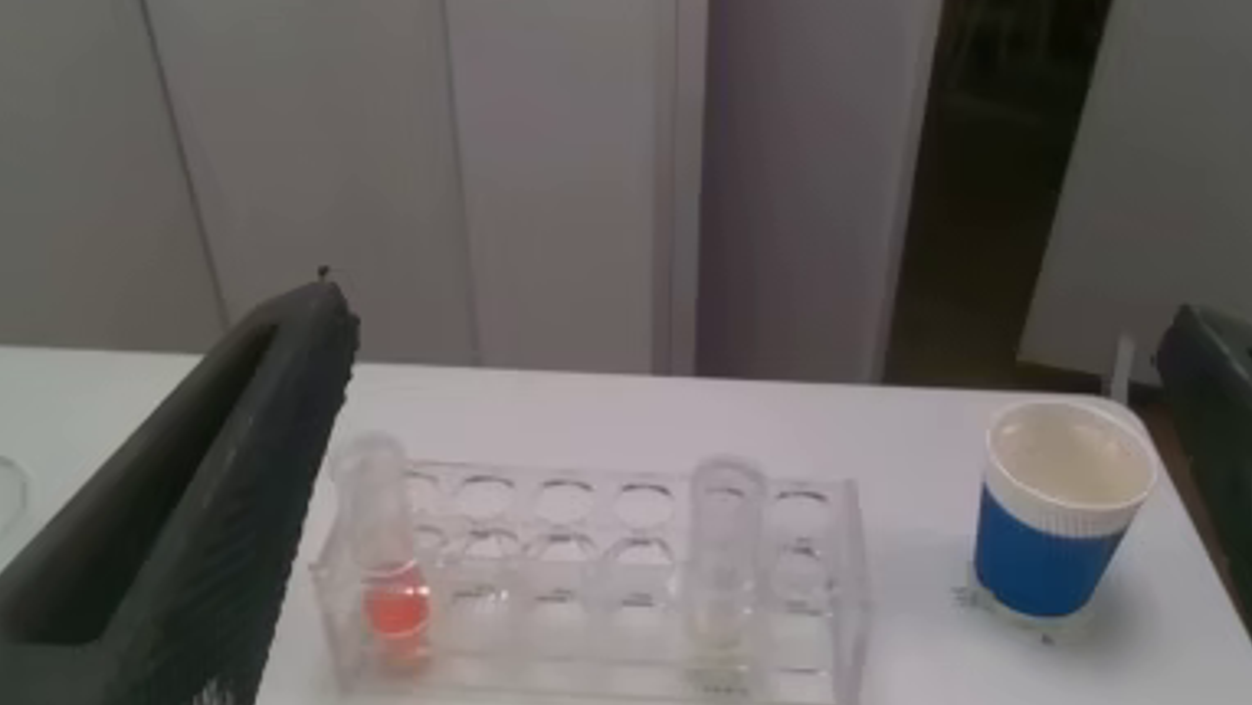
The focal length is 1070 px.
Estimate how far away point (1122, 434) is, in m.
0.501
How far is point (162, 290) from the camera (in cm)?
157.3
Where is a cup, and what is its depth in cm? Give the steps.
Position in the image: (1073, 460)
Opposite edges: (994, 595), (1098, 409)
Size in the image = sqrt((1098 - 994)^2 + (595 - 409)^2) = 213 px
True size ≈ 10.3 cm
Distance from the camera = focal length * true size / size in the image = 1070 * 10.3 / 213 = 51.7 cm
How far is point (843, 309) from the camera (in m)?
1.405
